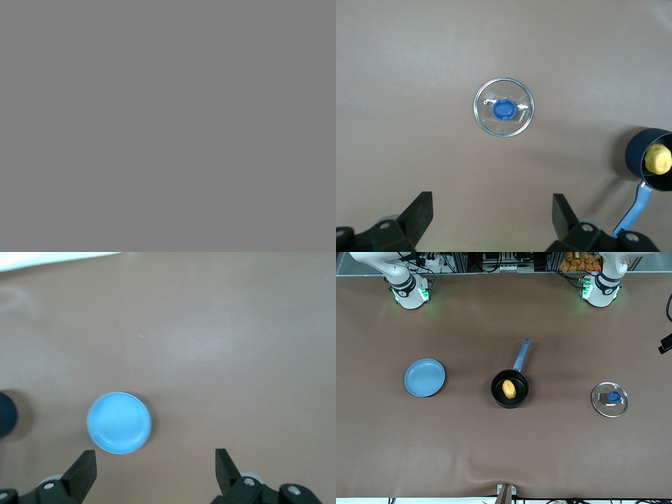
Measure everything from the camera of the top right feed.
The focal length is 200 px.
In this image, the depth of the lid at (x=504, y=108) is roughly 0.539 meters.
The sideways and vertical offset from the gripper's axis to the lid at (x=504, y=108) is 0.007 meters to the right and 0.083 meters up.
